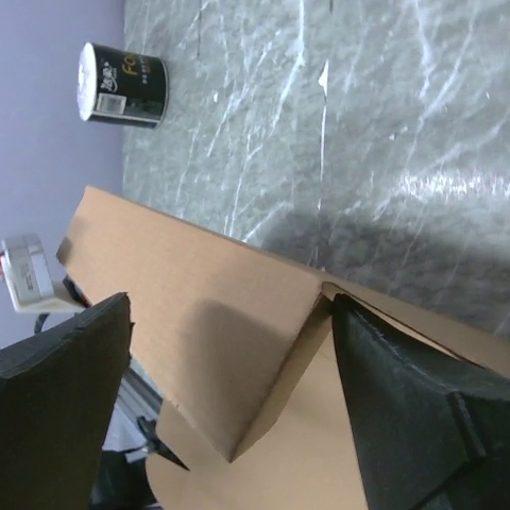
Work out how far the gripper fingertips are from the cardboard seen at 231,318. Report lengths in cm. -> 0.8 cm
